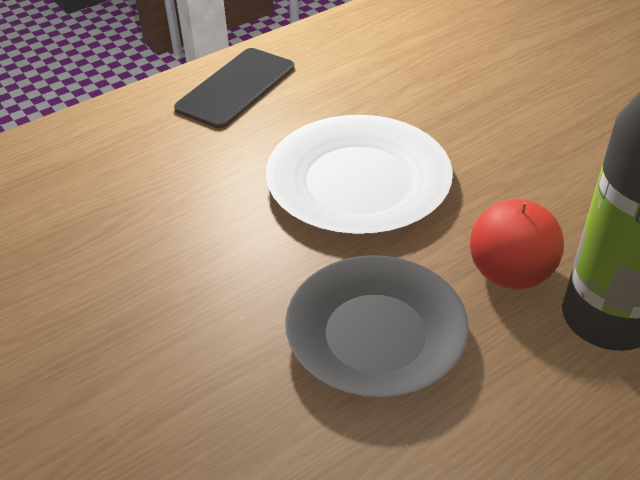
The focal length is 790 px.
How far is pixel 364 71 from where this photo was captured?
0.926 meters

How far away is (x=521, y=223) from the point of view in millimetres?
634

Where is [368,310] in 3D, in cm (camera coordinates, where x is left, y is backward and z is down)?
(-4.0, -65.8, 5.9)

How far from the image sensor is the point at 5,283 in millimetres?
695

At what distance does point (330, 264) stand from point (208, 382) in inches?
5.71

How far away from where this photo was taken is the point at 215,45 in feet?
7.119

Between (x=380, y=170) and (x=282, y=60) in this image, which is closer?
(x=380, y=170)

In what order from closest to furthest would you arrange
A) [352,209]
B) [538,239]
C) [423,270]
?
[538,239] < [423,270] < [352,209]

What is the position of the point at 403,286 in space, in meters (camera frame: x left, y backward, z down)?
(-0.071, -0.668, 0.039)

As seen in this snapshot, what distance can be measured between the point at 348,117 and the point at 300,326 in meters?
0.286

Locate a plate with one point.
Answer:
[376, 326]

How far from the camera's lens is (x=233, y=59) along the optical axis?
3.072 ft

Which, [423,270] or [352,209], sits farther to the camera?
[352,209]

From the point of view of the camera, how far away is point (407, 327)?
64.4cm

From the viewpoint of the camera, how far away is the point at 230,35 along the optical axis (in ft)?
8.424

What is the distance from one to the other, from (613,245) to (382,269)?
0.194 metres

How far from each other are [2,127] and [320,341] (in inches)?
73.90

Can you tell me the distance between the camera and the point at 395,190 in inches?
30.17
